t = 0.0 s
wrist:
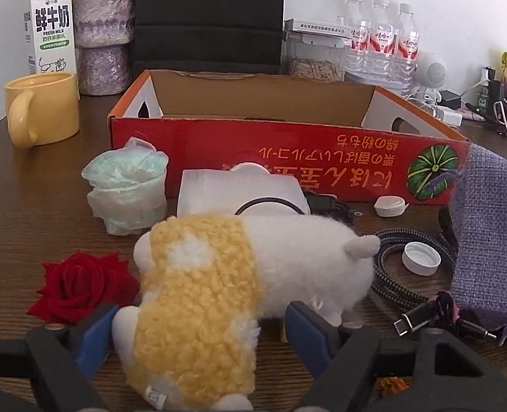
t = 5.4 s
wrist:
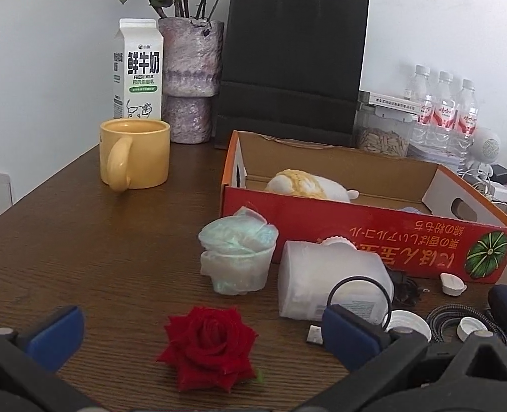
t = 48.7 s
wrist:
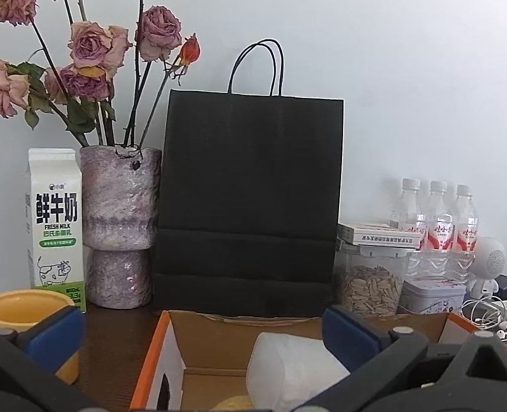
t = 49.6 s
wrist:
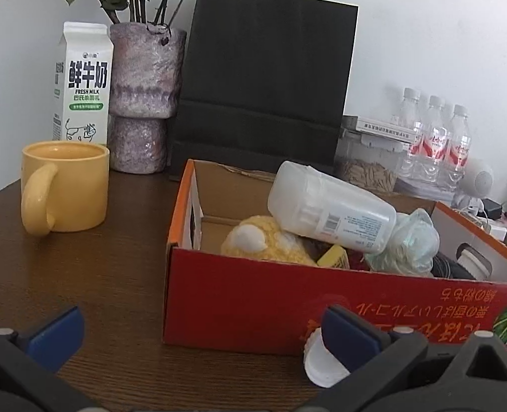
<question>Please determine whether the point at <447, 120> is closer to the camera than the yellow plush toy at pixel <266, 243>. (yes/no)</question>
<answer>No.</answer>
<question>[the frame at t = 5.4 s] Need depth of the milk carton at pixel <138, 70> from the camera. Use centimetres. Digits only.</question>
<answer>58.6</answer>
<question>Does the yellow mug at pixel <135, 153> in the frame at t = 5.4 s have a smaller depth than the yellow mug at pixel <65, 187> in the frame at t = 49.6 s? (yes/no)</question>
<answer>No.</answer>
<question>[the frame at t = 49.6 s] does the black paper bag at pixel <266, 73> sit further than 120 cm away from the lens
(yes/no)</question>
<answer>No.</answer>
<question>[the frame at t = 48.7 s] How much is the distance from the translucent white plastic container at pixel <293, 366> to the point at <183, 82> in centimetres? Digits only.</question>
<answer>52.3</answer>
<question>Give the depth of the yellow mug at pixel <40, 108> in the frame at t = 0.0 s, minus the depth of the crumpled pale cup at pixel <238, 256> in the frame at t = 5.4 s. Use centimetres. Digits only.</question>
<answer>9.6</answer>
